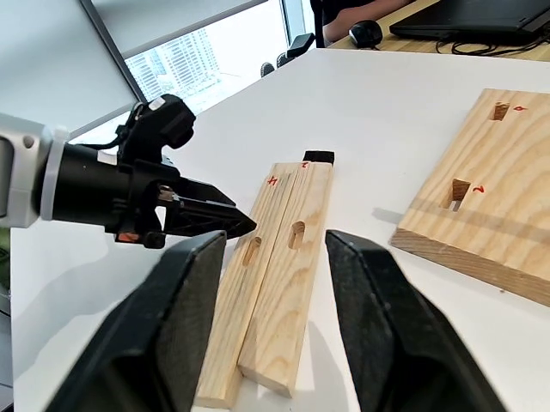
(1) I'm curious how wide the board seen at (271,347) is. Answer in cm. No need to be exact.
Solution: 4 cm.
